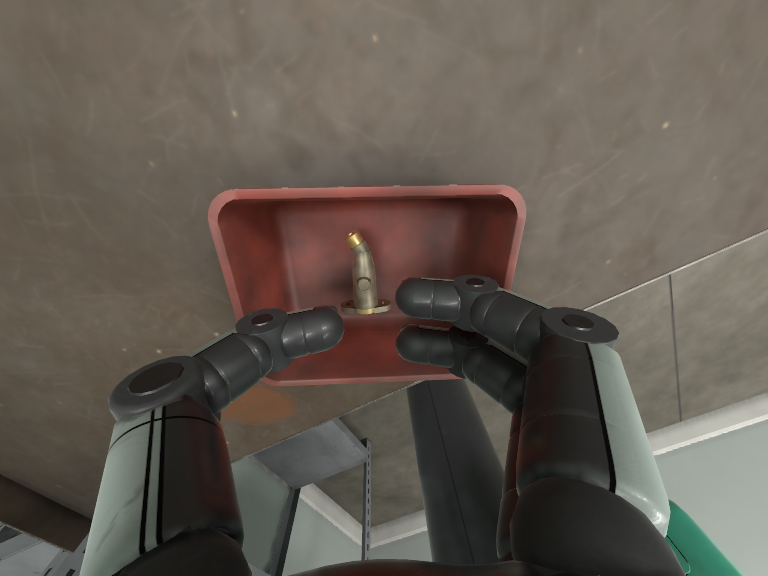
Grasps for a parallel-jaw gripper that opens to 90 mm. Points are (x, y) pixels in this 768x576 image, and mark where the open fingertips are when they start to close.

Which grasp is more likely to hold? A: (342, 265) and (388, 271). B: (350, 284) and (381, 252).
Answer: A

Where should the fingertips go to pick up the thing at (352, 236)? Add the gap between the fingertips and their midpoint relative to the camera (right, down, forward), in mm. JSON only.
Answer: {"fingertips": [[336, 263], [393, 261]], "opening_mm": 35, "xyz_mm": [-12, -16, 166]}

